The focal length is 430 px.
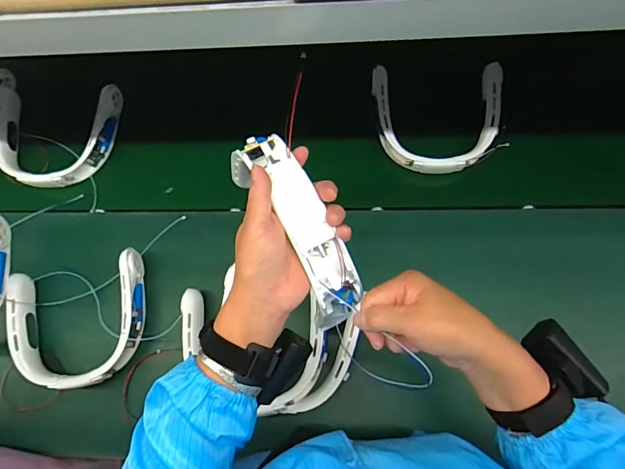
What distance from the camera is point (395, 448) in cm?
38.2

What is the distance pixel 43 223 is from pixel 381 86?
664mm

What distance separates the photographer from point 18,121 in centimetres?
85.5

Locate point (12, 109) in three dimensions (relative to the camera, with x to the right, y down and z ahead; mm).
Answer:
(-585, -244, 835)

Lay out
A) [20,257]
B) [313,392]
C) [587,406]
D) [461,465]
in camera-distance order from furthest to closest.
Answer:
[20,257] > [313,392] > [587,406] > [461,465]

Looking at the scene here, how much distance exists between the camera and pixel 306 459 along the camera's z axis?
0.32 meters

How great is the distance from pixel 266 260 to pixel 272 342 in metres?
0.08

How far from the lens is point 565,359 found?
364mm

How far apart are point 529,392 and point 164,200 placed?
0.69m

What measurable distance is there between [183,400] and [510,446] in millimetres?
283

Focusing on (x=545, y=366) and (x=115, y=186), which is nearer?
(x=545, y=366)

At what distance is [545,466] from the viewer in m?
0.34

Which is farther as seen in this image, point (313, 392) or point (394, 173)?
point (394, 173)

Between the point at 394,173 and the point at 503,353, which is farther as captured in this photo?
the point at 394,173

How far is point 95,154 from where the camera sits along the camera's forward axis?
2.624ft

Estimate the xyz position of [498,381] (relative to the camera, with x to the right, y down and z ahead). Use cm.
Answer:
(15.3, 12.1, 35.3)

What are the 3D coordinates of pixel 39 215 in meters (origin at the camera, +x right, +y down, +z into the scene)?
(-0.504, -0.036, 0.791)

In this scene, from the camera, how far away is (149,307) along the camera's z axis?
2.450ft

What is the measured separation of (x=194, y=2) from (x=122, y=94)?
599 millimetres

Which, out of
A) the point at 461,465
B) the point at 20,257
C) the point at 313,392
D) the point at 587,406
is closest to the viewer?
the point at 461,465

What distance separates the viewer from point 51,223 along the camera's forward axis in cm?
79.3

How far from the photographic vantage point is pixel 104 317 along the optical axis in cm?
72.7

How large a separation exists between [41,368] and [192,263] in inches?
11.15
